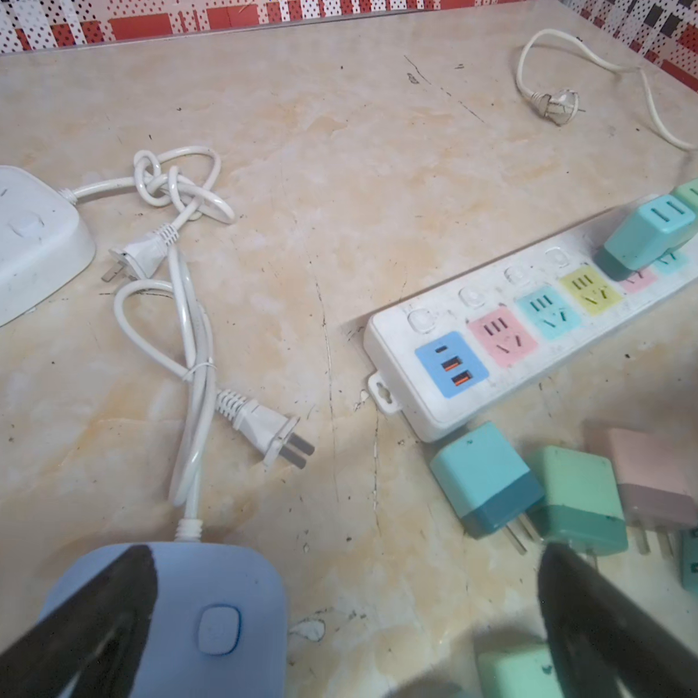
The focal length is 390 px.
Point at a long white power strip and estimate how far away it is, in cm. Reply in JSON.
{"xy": [534, 344], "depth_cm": 24.6}
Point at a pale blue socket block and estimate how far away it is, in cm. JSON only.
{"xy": [202, 618], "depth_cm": 15.6}
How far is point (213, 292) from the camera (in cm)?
27.6
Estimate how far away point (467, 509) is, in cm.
20.1
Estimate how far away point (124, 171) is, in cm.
32.8
